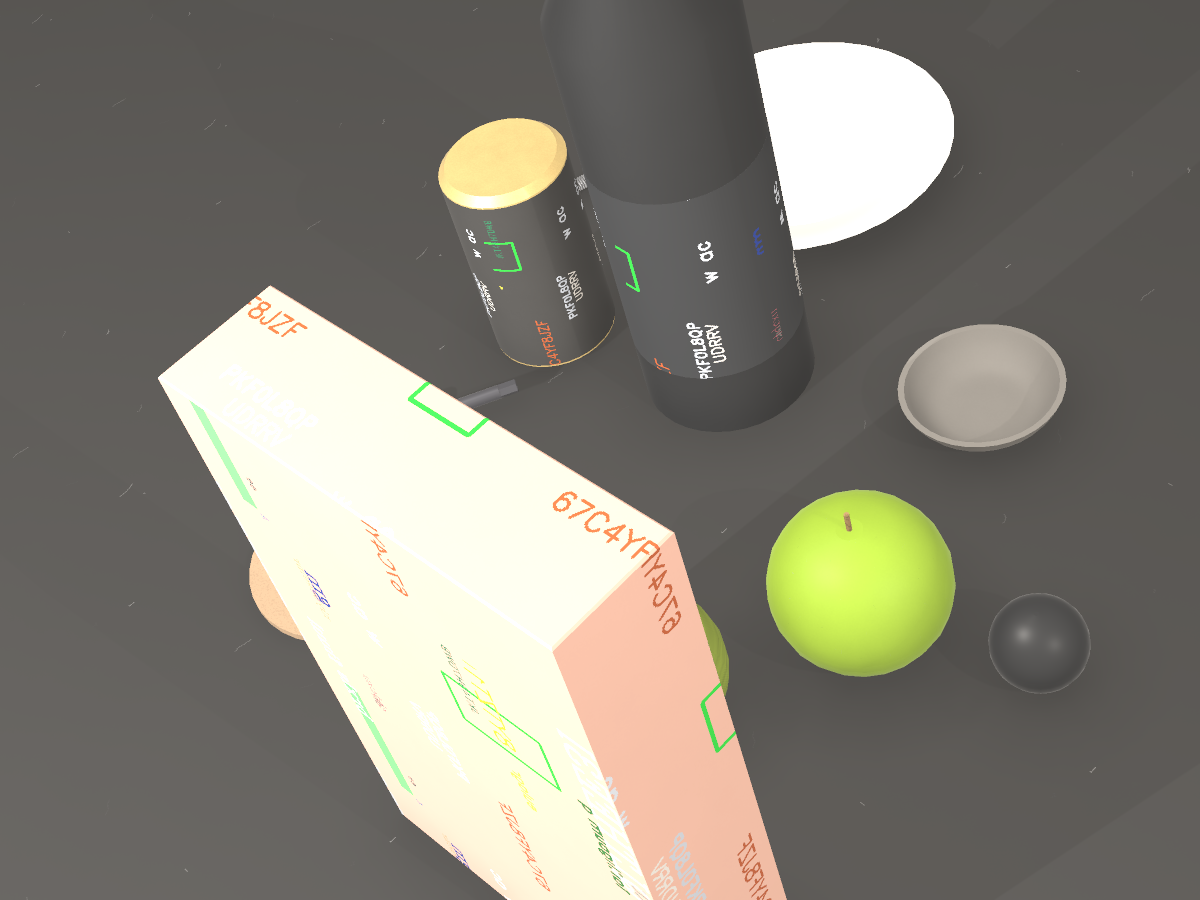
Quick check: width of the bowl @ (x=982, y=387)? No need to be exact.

about 8 centimetres

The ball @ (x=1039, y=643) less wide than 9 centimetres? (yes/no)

yes

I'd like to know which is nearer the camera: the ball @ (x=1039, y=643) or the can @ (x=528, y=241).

the ball

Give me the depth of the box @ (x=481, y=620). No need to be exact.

about 60 centimetres

